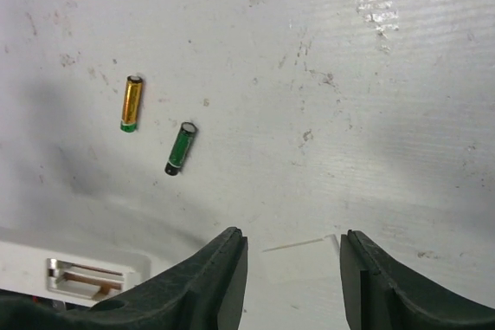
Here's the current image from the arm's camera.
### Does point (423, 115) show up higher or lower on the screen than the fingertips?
higher

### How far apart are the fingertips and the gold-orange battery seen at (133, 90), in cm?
18.9cm

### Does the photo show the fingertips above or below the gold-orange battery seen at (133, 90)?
below

